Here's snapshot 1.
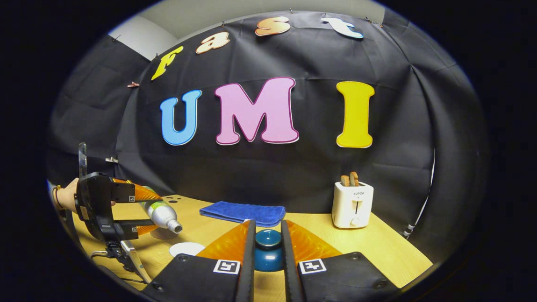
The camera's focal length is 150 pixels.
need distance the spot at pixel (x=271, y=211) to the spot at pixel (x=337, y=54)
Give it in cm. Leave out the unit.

92.8

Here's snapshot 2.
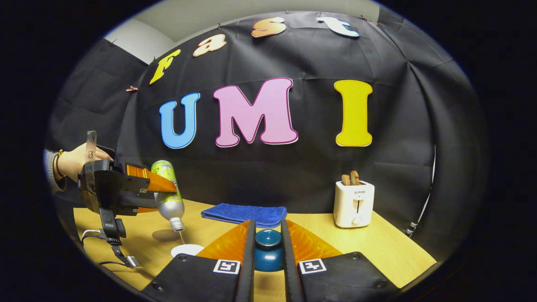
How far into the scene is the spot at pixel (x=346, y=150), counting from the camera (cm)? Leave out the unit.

55.7

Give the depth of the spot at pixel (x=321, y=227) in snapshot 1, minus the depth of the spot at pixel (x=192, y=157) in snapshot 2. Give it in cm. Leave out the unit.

-33.4

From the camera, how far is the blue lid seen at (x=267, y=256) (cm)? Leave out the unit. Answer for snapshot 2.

8.7

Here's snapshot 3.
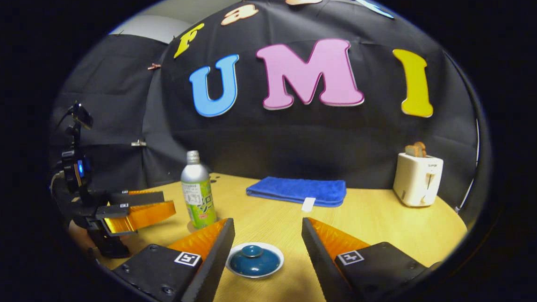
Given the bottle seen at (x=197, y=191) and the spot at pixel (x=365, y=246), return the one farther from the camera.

bottle seen at (x=197, y=191)

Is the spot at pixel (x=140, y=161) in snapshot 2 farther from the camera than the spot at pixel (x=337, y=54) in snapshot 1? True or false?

True

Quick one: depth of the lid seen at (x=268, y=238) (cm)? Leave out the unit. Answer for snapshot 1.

10.4

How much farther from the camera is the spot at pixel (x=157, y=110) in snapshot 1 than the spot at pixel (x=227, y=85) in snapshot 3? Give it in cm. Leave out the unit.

19.3

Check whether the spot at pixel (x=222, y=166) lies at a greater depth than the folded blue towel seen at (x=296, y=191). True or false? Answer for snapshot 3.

True

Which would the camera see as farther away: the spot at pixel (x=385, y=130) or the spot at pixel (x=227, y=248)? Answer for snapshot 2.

spot at pixel (x=385, y=130)

